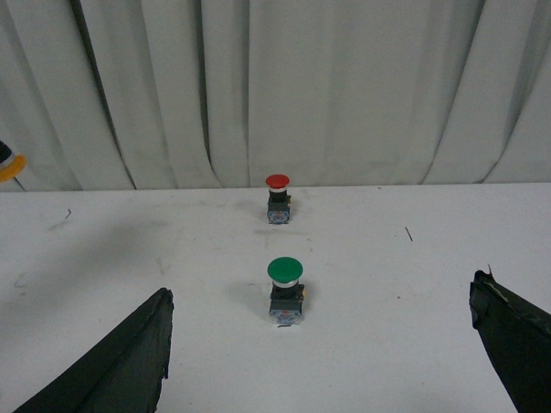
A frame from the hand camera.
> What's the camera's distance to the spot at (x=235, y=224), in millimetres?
601 millimetres.
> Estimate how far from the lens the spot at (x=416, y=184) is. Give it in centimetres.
69.2 centimetres.
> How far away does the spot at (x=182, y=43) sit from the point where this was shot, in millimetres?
537 millimetres.
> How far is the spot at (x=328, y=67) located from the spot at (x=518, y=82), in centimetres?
30.2 centimetres.
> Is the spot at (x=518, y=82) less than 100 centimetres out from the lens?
Yes.
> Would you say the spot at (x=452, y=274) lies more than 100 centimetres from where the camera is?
No.
